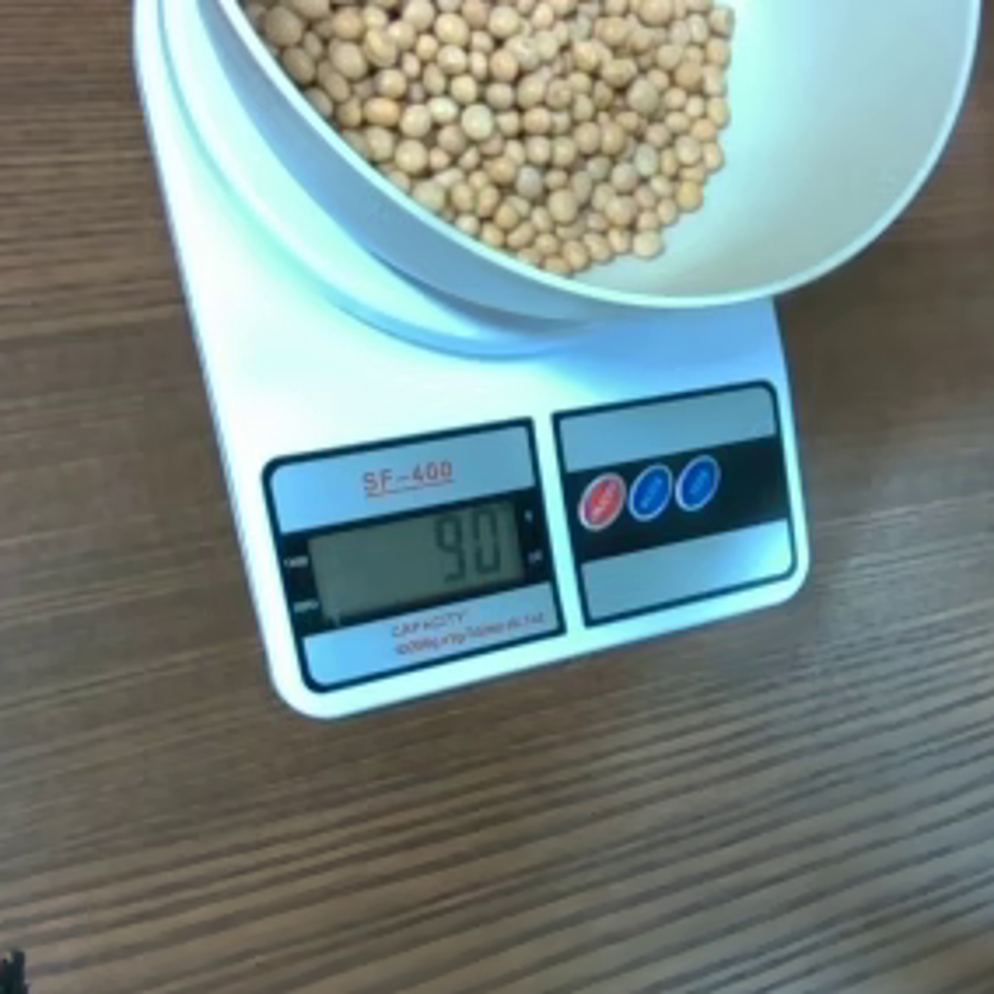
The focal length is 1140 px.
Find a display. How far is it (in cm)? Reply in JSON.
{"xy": [432, 558], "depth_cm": 27.5}
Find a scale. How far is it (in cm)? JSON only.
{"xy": [516, 477], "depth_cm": 28.2}
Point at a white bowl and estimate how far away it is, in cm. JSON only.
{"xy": [852, 68], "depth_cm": 26.0}
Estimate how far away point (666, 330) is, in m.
0.296
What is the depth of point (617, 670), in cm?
31.5
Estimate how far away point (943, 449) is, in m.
0.362
